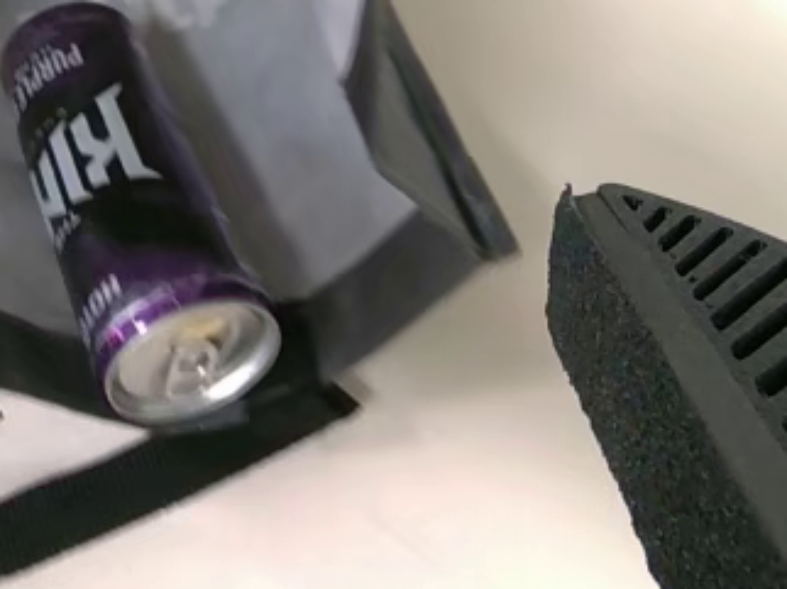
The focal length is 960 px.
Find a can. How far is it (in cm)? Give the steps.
Location: (177, 326)
Edge pixels: (55, 247), (202, 175)
Apparent size = sqrt((202 - 55)^2 + (247 - 175)^2) = 164 px
Physical size: about 5.0 cm
Depth = focal length * physical size / apparent size = 960 * 5.0 / 164 = 29.3 cm
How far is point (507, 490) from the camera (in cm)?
30.3
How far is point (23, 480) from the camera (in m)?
0.318
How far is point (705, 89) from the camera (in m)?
0.378
